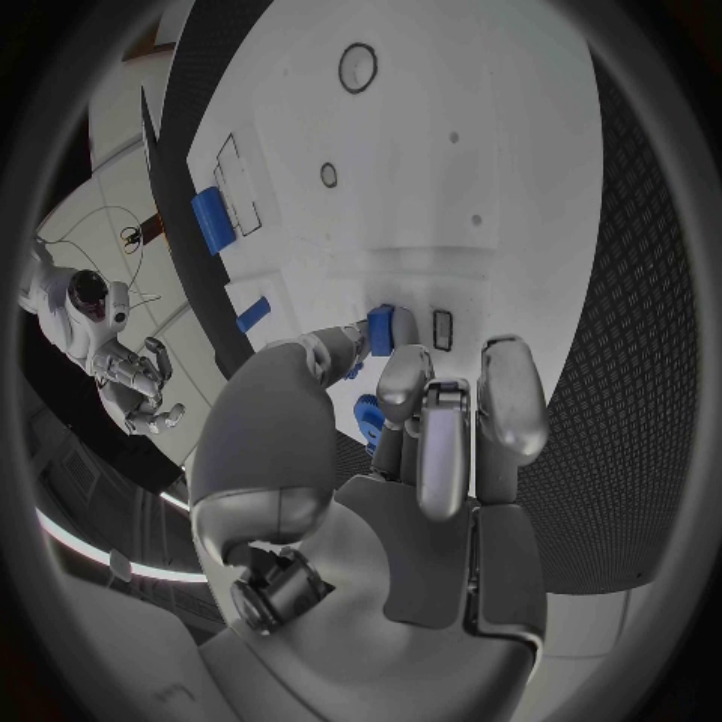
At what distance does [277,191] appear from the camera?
0.135 m

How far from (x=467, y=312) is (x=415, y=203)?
0.175ft

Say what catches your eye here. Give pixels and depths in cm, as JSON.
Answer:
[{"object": "board", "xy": [452, 167], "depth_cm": 6.9}]

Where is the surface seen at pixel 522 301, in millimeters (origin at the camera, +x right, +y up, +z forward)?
(81, 24, 85)

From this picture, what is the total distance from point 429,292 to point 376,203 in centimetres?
4.9

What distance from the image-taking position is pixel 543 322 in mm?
82

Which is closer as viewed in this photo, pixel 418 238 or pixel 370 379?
pixel 418 238

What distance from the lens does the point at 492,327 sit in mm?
102

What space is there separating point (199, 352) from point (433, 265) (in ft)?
5.979

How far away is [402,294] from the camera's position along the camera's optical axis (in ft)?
0.400

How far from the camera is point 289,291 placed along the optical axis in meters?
0.196

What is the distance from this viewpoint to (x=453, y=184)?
7.3 cm

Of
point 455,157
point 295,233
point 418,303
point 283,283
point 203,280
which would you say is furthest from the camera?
point 203,280

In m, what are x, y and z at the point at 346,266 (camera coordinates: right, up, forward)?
(-0.013, 0.054, 0.141)

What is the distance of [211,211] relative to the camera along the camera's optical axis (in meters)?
0.161

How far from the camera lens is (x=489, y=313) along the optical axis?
0.099 metres

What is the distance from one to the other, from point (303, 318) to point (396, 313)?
0.388ft

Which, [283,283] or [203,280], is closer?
[283,283]
